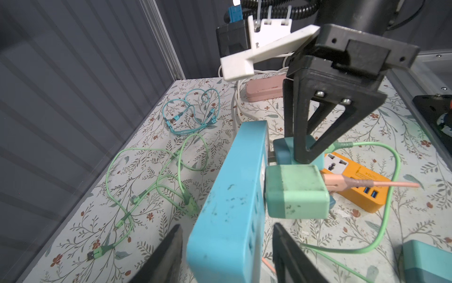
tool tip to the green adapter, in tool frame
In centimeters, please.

5.0 cm to the right, then 0.6 cm up, then 2.1 cm forward

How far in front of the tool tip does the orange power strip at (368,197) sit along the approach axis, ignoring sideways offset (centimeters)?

approx. 11.1 cm

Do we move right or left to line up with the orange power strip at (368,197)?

right

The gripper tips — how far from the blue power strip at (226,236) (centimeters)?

approx. 2.4 cm

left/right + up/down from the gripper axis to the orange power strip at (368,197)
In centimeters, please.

21.1 cm to the right, then 8.8 cm down

